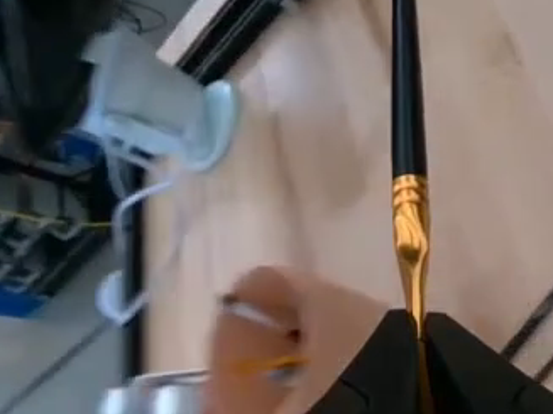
Measured in 3D, the distance from point 273,386 to point 318,303 is 59 mm.
Seen from the camera, point 107,247 lies at a depth of 3190 mm.
From the viewpoint, point 158,350 is farther than point 273,386 by approximately 312 mm.
Measured from the camera, point 340,217 is 417 mm away.
Compared with point 318,303, point 87,218 is farther from the lens by 2817 mm.
Point 0,190 is at a depth of 2895 mm.
